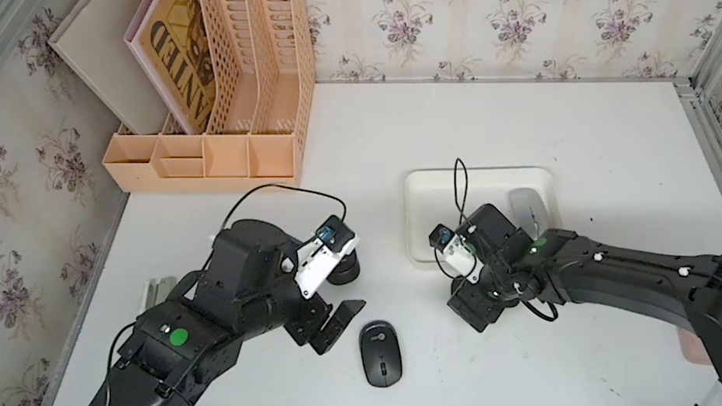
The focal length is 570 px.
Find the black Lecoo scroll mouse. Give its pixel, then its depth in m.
(380, 342), 0.852 m
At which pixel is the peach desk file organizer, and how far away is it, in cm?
(204, 76), 106.6 cm
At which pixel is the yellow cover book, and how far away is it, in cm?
(173, 40), 96.6 cm
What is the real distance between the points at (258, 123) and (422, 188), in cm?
33.4
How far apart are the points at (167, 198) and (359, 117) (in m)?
0.40
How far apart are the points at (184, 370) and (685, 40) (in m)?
1.13
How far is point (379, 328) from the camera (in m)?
0.85
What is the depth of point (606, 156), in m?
1.10
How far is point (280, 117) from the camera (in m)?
1.17
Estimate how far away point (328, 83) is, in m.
1.26
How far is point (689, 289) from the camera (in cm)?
49.2
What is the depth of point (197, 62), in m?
1.05
